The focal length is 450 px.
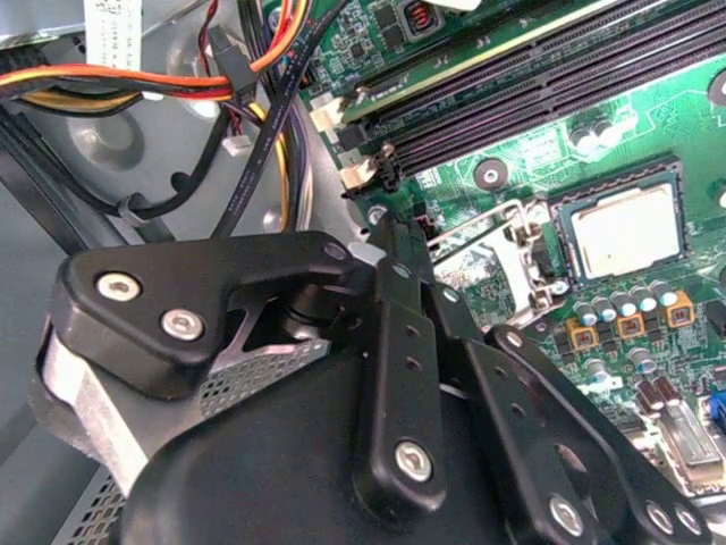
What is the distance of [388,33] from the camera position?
139mm

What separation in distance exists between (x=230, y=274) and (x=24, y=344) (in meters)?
0.108

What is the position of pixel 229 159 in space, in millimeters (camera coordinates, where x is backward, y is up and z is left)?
(-180, 44, 53)

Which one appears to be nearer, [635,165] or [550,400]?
[550,400]

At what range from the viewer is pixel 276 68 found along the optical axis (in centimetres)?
14.0

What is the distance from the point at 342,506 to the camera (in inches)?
2.38

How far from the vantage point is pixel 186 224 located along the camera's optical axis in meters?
0.199

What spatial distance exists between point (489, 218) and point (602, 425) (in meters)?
0.091

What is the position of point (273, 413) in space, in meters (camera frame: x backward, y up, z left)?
(-0.069, -0.022, 0.013)

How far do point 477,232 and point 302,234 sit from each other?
3.35 inches

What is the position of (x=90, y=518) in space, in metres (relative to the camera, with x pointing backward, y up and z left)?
(-0.129, -0.072, 0.079)

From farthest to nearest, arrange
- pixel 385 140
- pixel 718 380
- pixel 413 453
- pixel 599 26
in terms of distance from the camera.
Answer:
pixel 718 380 > pixel 385 140 > pixel 599 26 > pixel 413 453

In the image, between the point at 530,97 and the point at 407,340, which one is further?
the point at 530,97

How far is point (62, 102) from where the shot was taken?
16.1 cm

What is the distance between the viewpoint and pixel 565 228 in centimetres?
16.5

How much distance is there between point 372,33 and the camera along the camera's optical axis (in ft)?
0.458

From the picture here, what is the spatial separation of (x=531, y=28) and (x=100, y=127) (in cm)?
16.2

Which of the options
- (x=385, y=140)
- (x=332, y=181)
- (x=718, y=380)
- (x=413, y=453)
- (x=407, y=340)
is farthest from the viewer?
(x=718, y=380)

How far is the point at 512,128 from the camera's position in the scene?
0.146m

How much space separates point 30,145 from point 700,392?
1.023ft

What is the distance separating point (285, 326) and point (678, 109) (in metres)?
0.141

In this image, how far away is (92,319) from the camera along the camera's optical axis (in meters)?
0.067
